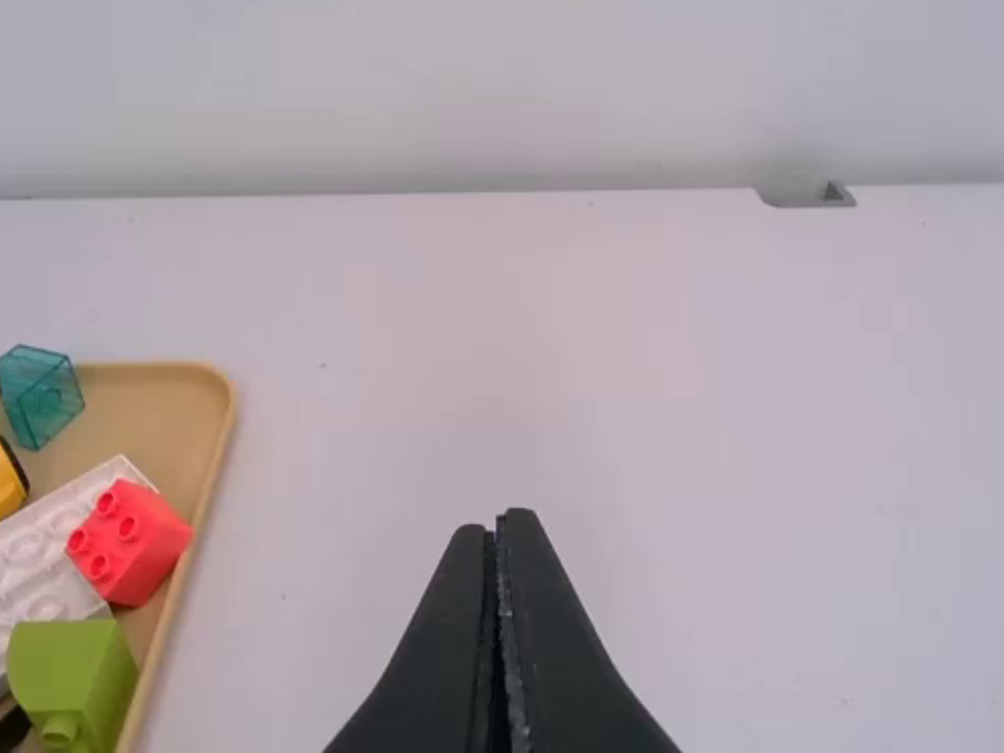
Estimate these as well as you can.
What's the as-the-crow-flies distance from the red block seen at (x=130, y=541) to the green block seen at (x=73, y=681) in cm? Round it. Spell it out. Six centimetres
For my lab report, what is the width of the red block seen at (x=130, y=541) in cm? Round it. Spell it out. Four centimetres
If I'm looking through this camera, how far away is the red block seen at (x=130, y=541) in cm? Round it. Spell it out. Twenty-nine centimetres
